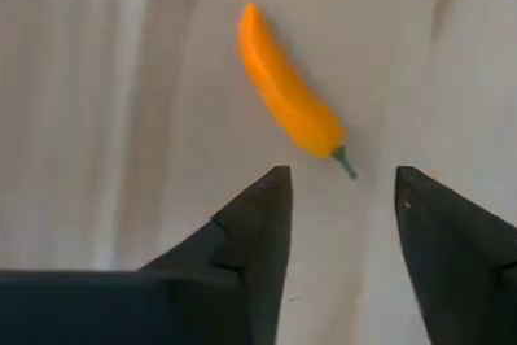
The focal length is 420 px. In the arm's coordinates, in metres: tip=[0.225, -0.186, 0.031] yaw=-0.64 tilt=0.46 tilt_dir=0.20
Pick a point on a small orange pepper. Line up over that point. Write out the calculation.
Small orange pepper: pixel (305, 117)
Spot straight below the gripper: (302, 168)
Error right in the image ≈ -0.004 m
Error up in the image ≈ 0.018 m
Image right, in the arm's axes = (cos(yaw), sin(yaw)) = (cos(-0.64), sin(-0.64)) = (0.802, -0.597)
Image up, in the arm's axes = (-sin(yaw), cos(yaw)) = (0.597, 0.802)
Move = error right * image right + error up * image up = -0.004 * (0.802, -0.597) + 0.018 * (0.597, 0.802) = (0.008, 0.017) m
New position = tip + move = (0.225, -0.186) + (0.008, 0.017) = (0.233, -0.169) m
Distance to move = sqrt(0.008^2 + 0.017^2) = 0.019 m
Already lined up (within 0.02 m)? 0.019 < 0.02, so yes
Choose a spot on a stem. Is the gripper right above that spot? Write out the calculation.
Stem: pixel (340, 154)
Spot straight below the gripper: (302, 168)
Error right in the image ≈ 0.012 m
Error up in the image ≈ 0.005 m
Image right, in the arm's axes = (cos(yaw), sin(yaw)) = (cos(-0.64), sin(-0.64)) = (0.802, -0.597)
Image up, in the arm's axes = (-sin(yaw), cos(yaw)) = (0.597, 0.802)
Move = error right * image right + error up * image up = 0.012 * (0.802, -0.597) + 0.005 * (0.597, 0.802) = (0.013, -0.003) m
New position = tip + move = (0.225, -0.186) + (0.013, -0.003) = (0.238, -0.189) m
Distance to move = sqrt(0.013^2 + (-0.003)^2) = 0.013 m
Lined up (within 0.02 m)? 0.013 < 0.02, so yes
